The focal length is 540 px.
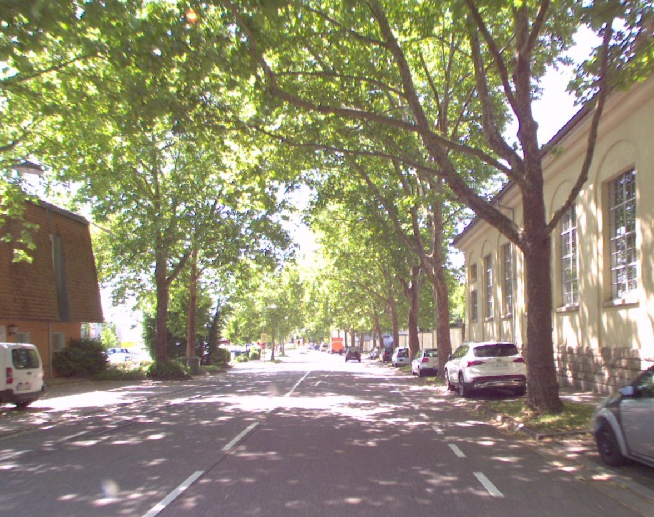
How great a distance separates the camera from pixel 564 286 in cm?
1804

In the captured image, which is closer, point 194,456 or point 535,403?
point 194,456

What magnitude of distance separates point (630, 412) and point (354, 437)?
4457 mm

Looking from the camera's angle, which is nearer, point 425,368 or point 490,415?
point 490,415

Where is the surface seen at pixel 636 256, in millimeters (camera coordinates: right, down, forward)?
(7548, -26, 12839)

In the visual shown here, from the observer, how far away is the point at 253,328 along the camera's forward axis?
65065 millimetres

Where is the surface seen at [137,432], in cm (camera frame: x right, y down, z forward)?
(-359, 328, 1012)

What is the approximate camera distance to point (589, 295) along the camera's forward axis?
15.4 meters

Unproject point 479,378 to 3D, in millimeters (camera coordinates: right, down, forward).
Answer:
(4438, 3432, 15007)

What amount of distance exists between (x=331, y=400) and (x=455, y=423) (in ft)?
17.3

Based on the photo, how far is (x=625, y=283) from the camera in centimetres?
1555

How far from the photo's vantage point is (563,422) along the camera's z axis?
9128mm

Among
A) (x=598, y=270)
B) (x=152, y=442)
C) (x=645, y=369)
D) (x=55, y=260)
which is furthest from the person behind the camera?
(x=55, y=260)

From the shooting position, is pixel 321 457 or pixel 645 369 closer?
pixel 645 369

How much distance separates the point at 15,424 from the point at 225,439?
232 inches

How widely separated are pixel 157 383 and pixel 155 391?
517cm

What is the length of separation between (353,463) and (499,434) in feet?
11.1

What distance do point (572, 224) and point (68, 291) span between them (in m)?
22.4

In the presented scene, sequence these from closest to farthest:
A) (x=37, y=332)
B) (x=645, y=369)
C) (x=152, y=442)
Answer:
1. (x=645, y=369)
2. (x=152, y=442)
3. (x=37, y=332)

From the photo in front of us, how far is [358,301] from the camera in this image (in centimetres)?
5440

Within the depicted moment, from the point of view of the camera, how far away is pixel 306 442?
834 centimetres

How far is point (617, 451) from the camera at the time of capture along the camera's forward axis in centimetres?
618

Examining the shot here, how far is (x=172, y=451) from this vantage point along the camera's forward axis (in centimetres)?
789
